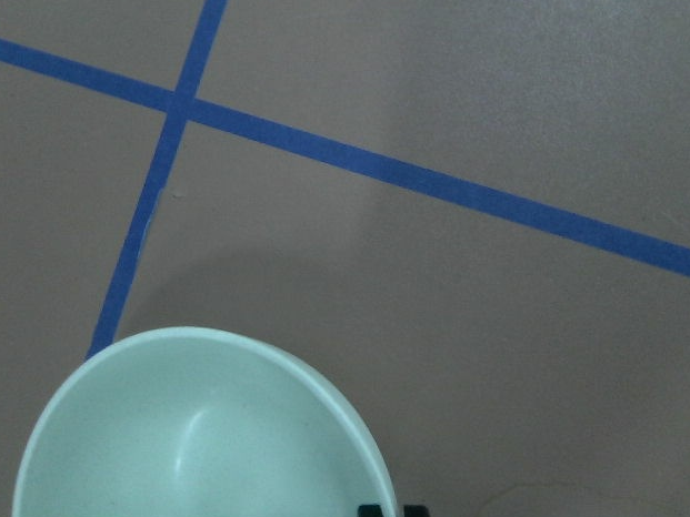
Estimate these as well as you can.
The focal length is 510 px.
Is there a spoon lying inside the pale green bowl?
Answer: No
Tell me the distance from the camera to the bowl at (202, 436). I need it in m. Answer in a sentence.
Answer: The distance between the lens and the bowl at (202, 436) is 0.206m.
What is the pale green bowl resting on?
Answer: A grey surface with blue lines
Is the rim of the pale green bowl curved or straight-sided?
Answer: Curved
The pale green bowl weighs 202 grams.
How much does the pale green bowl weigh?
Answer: The pale green bowl weighs 202 grams.
